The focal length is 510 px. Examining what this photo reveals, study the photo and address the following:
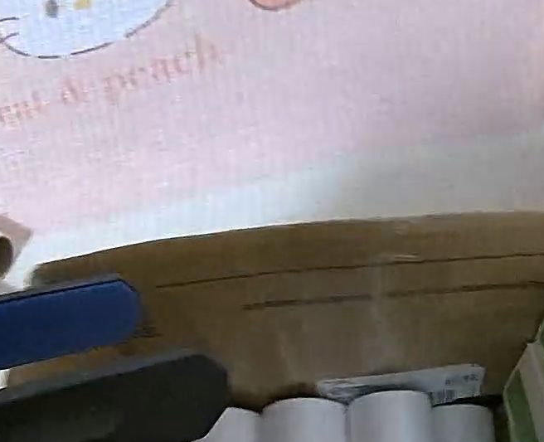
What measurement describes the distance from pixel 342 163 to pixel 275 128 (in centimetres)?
7.6

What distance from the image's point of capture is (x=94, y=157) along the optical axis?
0.502 meters

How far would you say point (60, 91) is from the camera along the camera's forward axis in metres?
0.470

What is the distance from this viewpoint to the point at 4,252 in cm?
49.3

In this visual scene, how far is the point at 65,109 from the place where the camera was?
18.86 inches

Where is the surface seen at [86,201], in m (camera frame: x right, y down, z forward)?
(-0.194, -0.028, 0.512)

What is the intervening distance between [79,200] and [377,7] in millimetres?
340

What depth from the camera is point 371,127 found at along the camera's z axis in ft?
1.482

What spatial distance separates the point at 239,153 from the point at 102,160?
0.461 ft

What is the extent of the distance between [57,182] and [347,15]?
322 millimetres

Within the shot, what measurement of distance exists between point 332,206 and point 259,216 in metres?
0.066

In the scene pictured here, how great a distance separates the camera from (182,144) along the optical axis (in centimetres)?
51.4

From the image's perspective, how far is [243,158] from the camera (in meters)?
0.505

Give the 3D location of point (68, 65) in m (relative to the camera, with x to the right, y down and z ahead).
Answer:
(-0.201, -0.163, 0.461)

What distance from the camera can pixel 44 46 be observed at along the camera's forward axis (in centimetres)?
44.3

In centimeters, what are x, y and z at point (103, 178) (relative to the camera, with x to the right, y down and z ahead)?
(-17.5, -5.1, 51.2)

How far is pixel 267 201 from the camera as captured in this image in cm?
47.1
